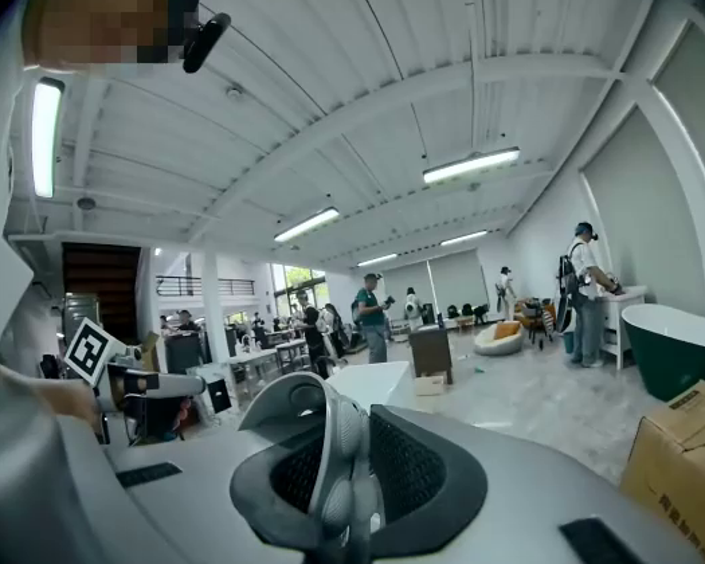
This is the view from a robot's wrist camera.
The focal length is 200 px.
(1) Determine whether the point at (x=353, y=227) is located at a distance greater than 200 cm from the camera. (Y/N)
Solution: Y
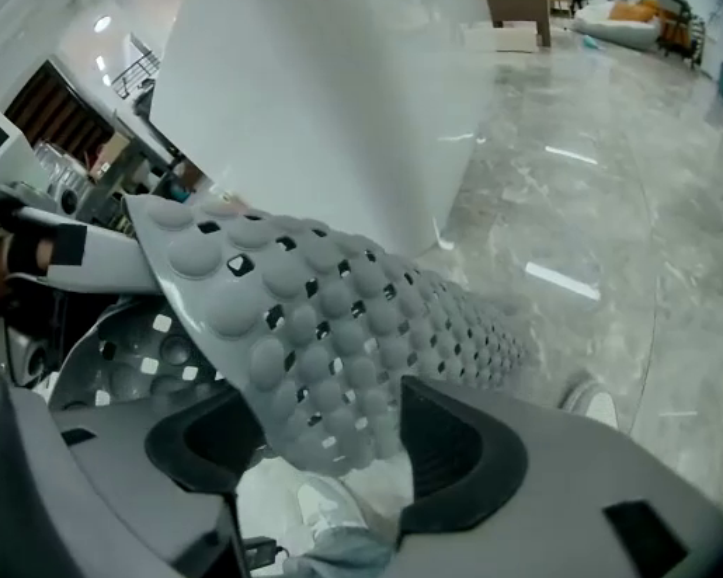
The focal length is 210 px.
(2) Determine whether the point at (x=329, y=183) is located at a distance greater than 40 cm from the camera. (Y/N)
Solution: N
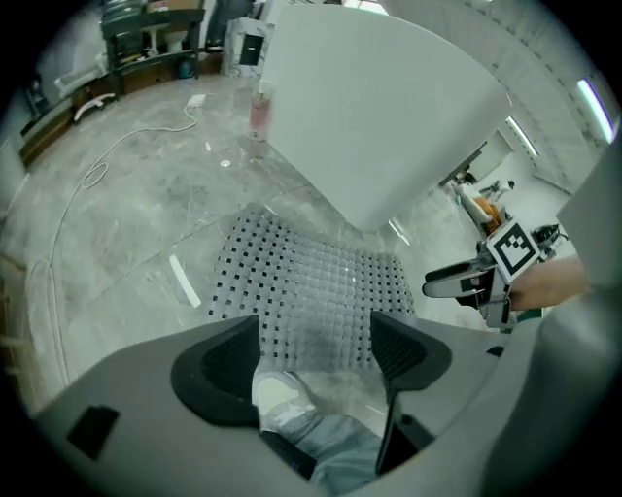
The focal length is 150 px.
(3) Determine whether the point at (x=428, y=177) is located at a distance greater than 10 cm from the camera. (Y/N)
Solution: Y
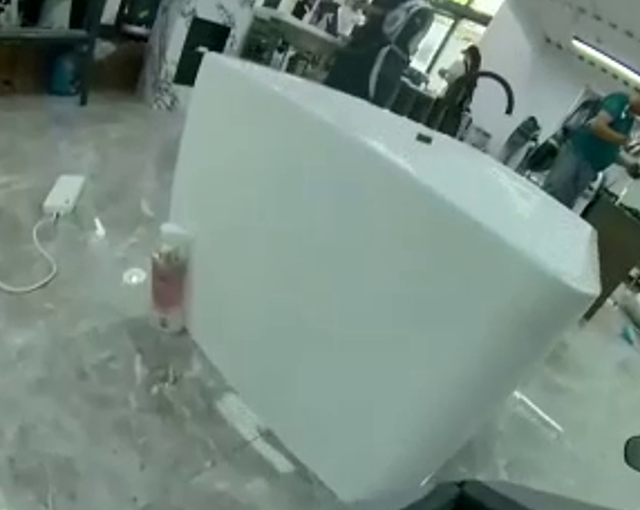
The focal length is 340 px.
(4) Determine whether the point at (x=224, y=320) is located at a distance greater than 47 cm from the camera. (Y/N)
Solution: Y
